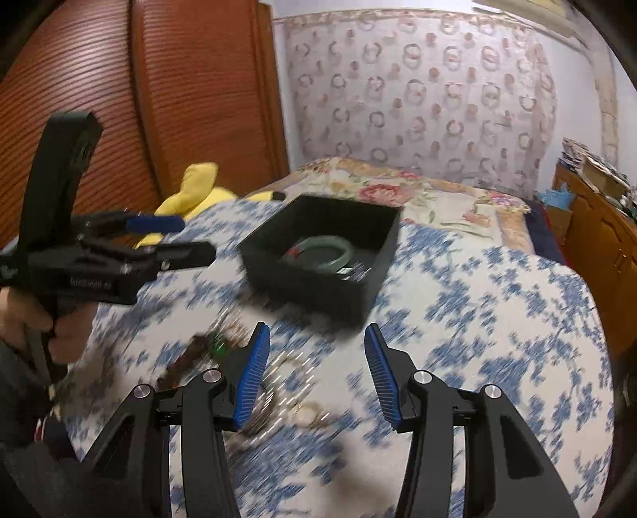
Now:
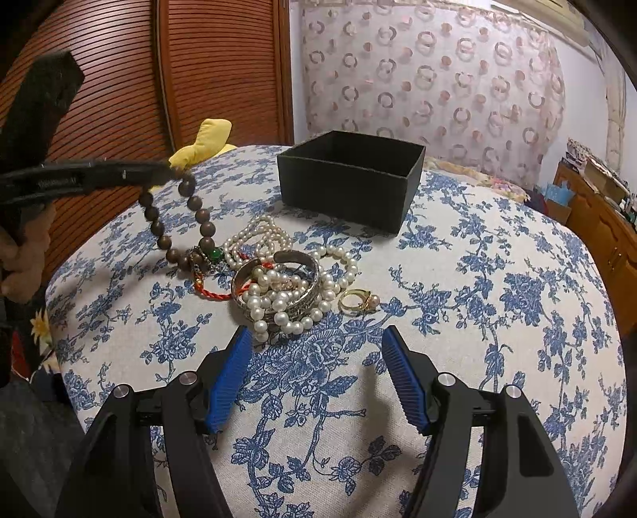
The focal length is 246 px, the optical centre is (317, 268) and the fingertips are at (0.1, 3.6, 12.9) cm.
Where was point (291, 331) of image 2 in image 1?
[248, 446]
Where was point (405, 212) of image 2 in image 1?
[373, 299]
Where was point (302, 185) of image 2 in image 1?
[264, 276]
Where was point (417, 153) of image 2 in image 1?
[391, 219]
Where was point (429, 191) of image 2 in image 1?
[408, 255]
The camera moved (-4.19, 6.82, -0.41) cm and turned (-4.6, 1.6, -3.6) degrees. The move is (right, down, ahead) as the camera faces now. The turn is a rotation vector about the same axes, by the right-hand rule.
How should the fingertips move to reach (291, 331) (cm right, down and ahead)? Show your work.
Match in image 1: (248, 446)
Lens distortion: too large to triangulate
Depth by eye ≈ 13.6 cm
Right of the camera = (x - centre x) · depth / focal length = (291 - 317) · 13.6 / 246 = -1.4 cm
Down from the camera = (y - centre y) · depth / focal length = (331 - 268) · 13.6 / 246 = 3.5 cm
Offset = (right, down, depth) - fingertips = (-1.4, 3.5, 13.6) - (0.1, 3.6, 12.9) = (-1.5, -0.1, 0.7) cm
Would closing now pinch that exact spot? maybe
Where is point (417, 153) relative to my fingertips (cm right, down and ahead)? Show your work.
Match in image 1: (391, 219)
Lens distortion: too large to triangulate
Depth by eye ≈ 25.6 cm
Right of the camera ≈ 12.2 cm
Down from the camera ≈ -14.0 cm
Offset = (right, down, depth) - fingertips = (12.2, -14.0, 25.6) - (0.1, 3.6, 12.9) = (12.1, -17.6, 12.7) cm
Would closing now pinch that exact spot? no
